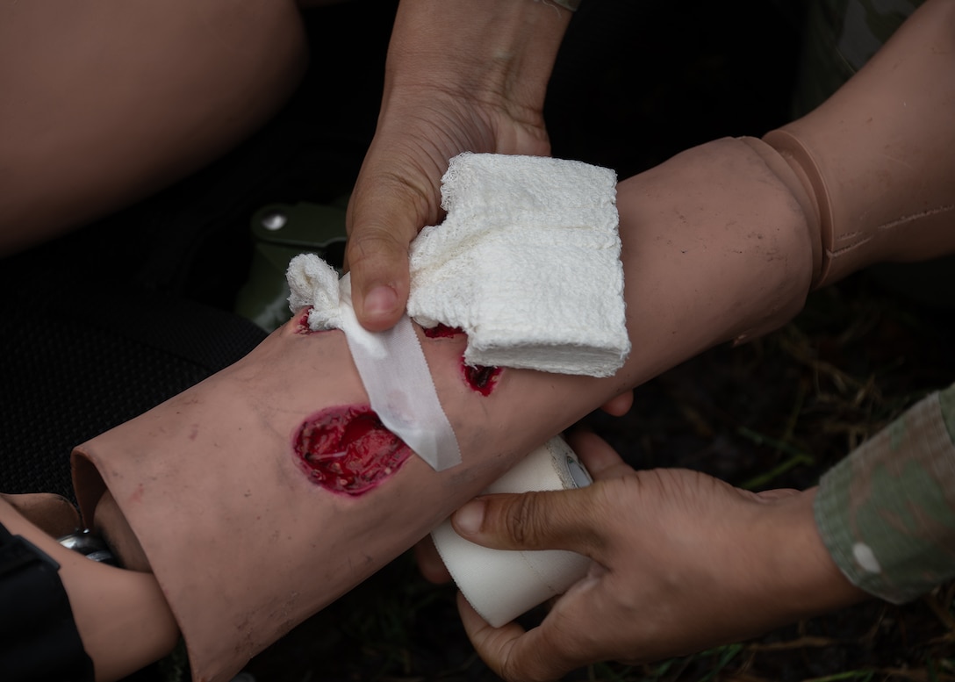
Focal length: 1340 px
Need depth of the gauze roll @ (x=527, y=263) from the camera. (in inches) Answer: 24.0 in
